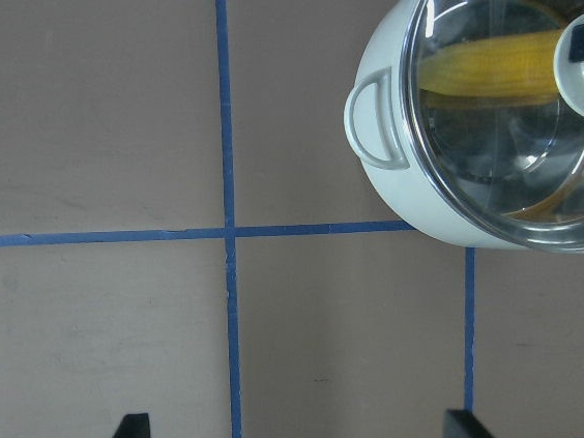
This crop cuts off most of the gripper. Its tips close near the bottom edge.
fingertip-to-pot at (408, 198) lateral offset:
Right 0.107 m.
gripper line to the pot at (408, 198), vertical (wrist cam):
Up 0.075 m.
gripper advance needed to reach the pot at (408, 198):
0.222 m.
